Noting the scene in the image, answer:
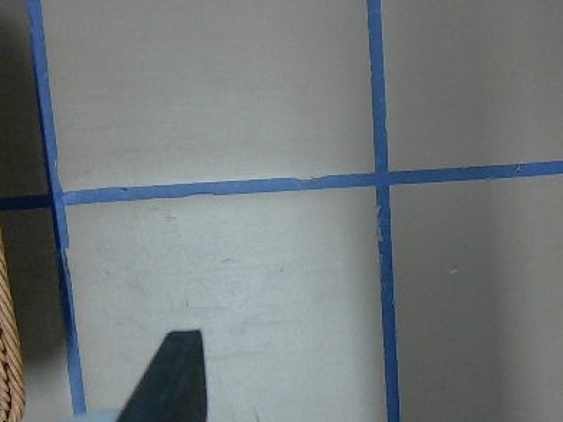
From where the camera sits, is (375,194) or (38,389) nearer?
(375,194)

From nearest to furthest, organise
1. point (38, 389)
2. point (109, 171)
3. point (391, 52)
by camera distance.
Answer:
point (391, 52) < point (109, 171) < point (38, 389)

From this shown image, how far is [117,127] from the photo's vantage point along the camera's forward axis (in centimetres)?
49.9

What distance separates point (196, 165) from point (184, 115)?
3.7 centimetres

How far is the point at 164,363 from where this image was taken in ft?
0.428

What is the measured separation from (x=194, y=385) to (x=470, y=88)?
0.387 m

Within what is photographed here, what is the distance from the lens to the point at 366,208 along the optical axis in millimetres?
494

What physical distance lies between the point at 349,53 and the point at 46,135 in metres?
0.226

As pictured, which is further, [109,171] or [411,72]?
[109,171]

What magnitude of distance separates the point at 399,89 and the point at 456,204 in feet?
0.310

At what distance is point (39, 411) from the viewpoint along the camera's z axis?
1.773ft

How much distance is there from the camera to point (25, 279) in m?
0.524

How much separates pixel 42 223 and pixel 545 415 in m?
0.407

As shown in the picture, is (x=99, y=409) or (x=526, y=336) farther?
(x=99, y=409)

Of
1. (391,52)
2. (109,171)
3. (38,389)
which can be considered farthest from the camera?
(38,389)

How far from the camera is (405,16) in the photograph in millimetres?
469

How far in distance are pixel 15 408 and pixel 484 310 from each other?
334 millimetres

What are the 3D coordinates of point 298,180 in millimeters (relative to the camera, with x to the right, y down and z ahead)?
(12, -23, 495)

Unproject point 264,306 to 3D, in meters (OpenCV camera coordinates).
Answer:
(-0.012, 0.071, 0.512)

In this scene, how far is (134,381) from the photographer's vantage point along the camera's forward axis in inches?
20.88

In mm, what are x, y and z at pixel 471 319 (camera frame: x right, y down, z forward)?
(144, 82, 501)

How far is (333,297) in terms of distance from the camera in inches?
19.95

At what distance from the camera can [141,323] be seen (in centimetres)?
52.2
